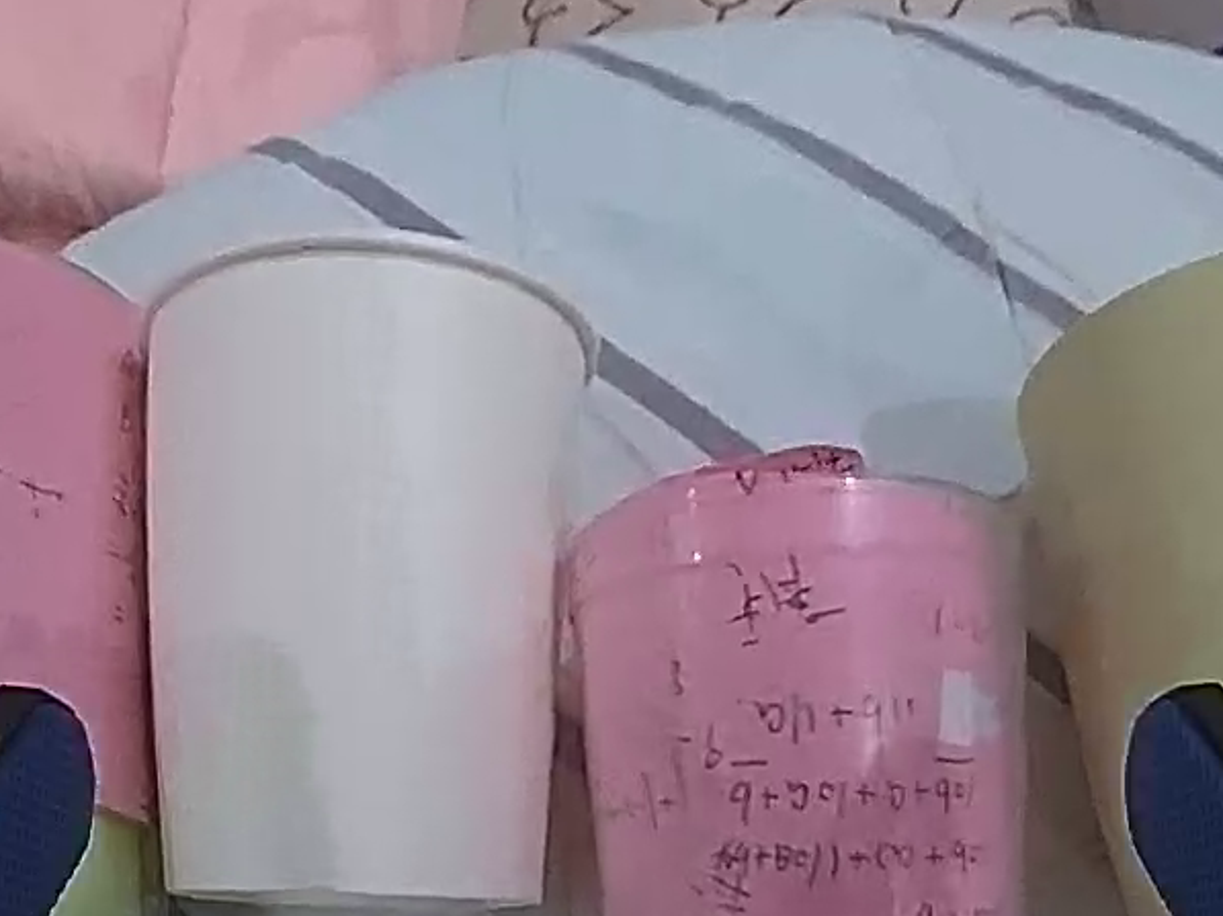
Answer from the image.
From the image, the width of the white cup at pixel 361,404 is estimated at 0.05 m.
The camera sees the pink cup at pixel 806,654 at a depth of 0.14 m.
